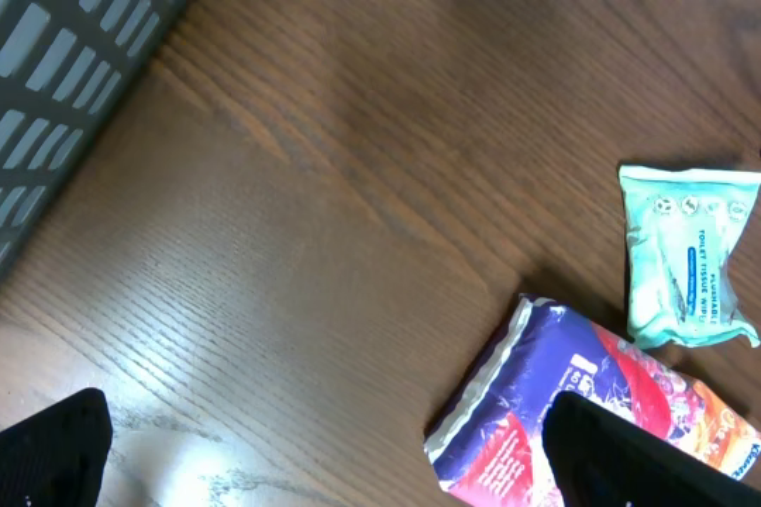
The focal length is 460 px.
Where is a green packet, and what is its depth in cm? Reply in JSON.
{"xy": [689, 206], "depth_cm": 29.1}
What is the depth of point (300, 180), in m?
0.301
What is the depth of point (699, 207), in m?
0.291
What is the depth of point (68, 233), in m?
0.293
